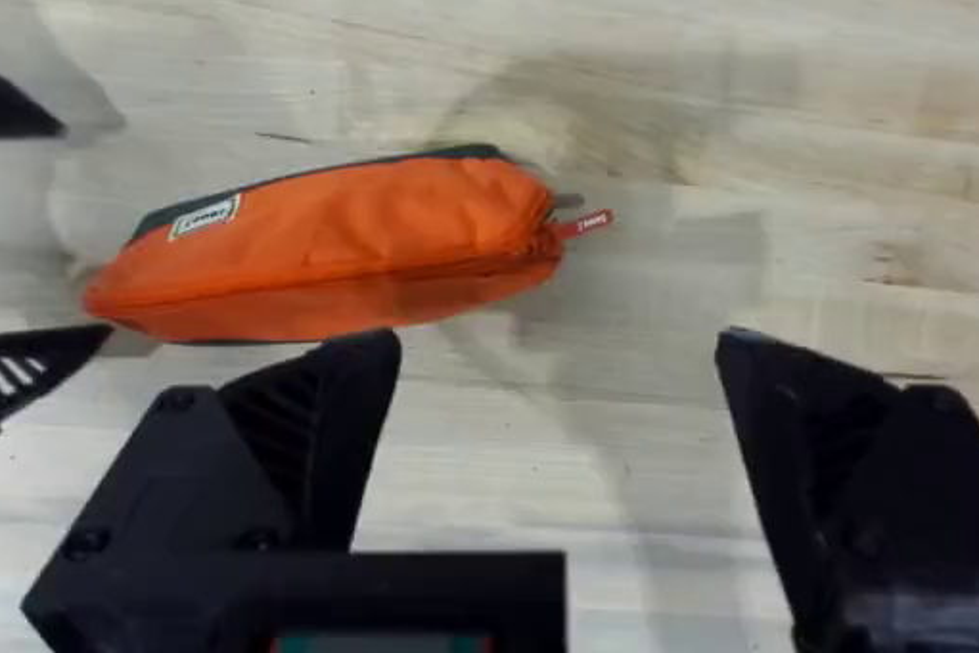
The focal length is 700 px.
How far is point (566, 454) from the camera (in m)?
0.442
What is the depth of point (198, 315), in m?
0.328
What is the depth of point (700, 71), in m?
0.402
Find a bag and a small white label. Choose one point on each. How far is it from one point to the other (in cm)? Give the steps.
Bag: pixel (322, 253), depth ~ 32.2 cm
Small white label: pixel (221, 211), depth ~ 35.5 cm
Difference in the image plane ~ 6.7 cm
Depth difference = 35.5 - 32.2 = 3.3 cm
Total distance = sqrt(difference in the image plane**2 + depth difference**2) = sqrt(6.7**2 + 3.3**2) = 7.5 cm
